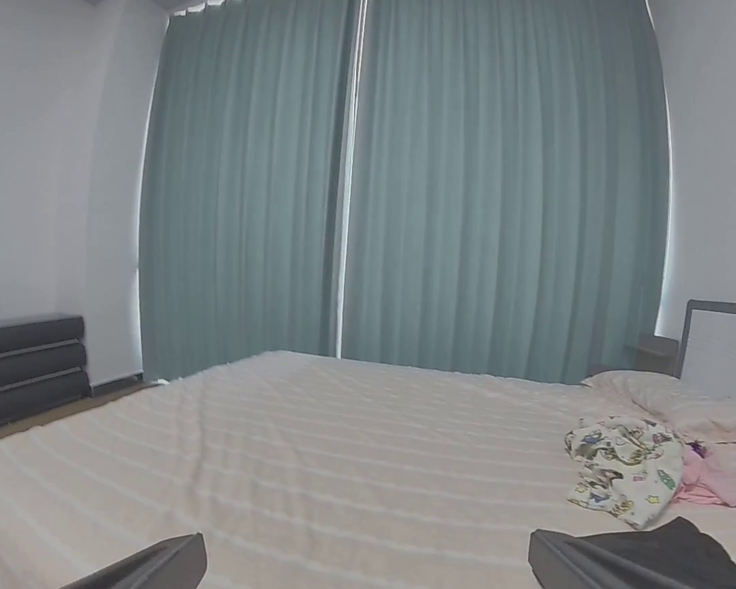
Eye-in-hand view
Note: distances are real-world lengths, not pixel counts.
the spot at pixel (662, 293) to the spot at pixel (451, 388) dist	4.6 feet
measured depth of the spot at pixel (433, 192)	6.2 feet
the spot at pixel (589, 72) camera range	5.6 feet
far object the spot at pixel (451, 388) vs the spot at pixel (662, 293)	The spot at pixel (662, 293)
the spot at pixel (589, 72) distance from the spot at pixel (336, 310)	6.6 feet
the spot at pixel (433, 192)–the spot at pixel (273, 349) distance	4.3 feet
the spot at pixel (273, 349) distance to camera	7.0 feet
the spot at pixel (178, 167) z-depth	7.4 feet
